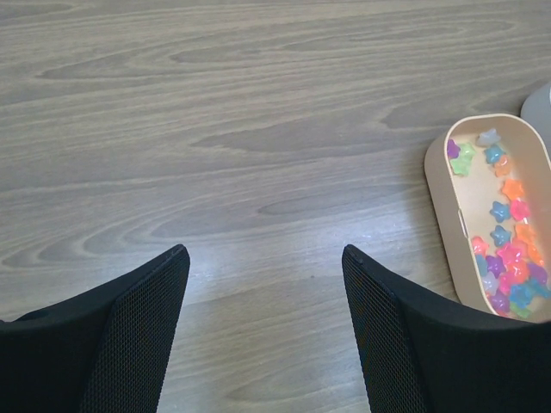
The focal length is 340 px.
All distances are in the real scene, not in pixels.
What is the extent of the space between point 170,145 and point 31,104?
5.17 inches

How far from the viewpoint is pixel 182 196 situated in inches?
11.91

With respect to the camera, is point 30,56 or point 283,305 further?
point 30,56

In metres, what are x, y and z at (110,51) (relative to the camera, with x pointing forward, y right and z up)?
(0.324, -0.162, 0.155)

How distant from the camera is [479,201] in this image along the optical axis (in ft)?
1.079

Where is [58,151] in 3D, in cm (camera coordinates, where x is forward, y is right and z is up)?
(29.9, -19.6, 5.3)

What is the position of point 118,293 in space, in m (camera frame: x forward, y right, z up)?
(0.091, -0.043, -0.023)

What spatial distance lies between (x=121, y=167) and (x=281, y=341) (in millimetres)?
209

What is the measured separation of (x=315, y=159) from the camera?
0.324m

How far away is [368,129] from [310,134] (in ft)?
0.199

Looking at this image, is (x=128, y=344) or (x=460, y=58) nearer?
(x=128, y=344)

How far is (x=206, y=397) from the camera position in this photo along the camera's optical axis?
0.890 feet

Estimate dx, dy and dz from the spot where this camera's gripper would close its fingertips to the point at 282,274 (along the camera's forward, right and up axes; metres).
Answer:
(0.149, 0.011, -0.038)

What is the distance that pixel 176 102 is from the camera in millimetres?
321

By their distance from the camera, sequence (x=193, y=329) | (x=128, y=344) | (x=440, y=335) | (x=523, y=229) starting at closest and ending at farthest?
(x=440, y=335) → (x=128, y=344) → (x=193, y=329) → (x=523, y=229)

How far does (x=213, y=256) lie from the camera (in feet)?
0.967

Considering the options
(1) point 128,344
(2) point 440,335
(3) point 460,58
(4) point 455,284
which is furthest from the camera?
(3) point 460,58

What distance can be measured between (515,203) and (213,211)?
293 millimetres

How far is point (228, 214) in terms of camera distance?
0.996ft

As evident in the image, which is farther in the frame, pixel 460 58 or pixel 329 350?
pixel 460 58

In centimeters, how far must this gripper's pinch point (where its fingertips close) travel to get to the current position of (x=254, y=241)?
15.3

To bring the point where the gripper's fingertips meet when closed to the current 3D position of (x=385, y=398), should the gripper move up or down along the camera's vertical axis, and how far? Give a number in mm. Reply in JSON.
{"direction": "down", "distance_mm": 34}

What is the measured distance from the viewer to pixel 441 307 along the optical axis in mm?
79

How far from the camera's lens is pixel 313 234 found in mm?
309

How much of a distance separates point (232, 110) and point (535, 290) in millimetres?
331

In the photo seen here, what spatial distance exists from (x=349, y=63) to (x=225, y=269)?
245mm

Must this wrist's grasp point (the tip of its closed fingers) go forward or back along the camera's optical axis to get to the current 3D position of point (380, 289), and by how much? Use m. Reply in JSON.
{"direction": "back", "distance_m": 0.053}
